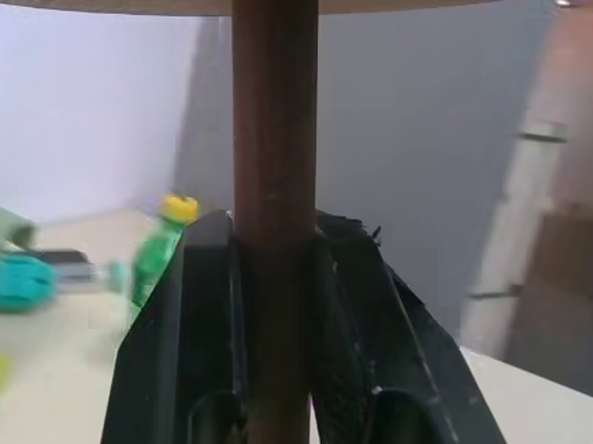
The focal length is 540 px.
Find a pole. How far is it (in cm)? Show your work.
Location: (274, 191)
Edge pixels: (237, 241), (310, 241)
Span in pixels = 310 - 237 = 73 px
Actual span ~ 1.1 cm
Depth = focal length * actual span / span in pixels = 540 * 1.1 / 73 = 8.1 cm
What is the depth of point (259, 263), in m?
0.08
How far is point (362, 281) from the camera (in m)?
0.07
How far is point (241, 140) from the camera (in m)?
0.08
